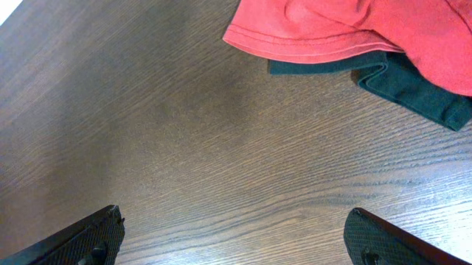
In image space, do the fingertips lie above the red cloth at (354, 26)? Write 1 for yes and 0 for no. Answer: 0.
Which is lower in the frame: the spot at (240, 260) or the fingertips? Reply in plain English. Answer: In the frame, the spot at (240, 260) appears lower than the fingertips.
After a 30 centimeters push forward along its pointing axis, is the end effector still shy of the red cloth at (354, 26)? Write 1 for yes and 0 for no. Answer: 0
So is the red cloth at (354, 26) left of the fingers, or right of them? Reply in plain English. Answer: Easy: right.
